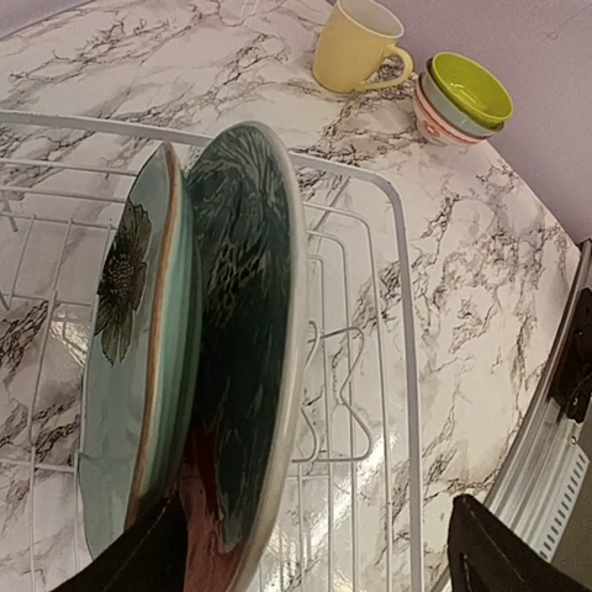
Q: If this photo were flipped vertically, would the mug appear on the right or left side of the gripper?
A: right
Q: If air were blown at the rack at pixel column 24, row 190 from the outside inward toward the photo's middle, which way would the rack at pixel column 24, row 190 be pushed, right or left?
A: right
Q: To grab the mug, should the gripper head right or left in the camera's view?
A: right
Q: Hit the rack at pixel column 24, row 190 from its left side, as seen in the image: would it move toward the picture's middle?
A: yes
